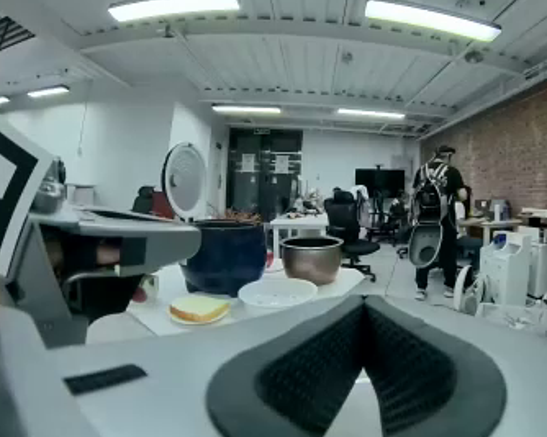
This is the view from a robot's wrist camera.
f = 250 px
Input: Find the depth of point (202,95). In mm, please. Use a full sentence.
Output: The distance from the camera to point (202,95) is 4351 mm.
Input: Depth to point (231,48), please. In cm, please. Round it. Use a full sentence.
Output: The distance from the camera to point (231,48) is 284 cm.
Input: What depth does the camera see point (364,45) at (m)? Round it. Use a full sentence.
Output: In camera coordinates, point (364,45) has a depth of 2.05 m.
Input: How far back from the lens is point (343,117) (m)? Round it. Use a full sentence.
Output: Along the camera's viewing axis, point (343,117) is 4.34 m out.
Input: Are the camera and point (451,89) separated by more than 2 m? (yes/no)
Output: yes
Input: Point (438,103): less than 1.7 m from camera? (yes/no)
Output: no
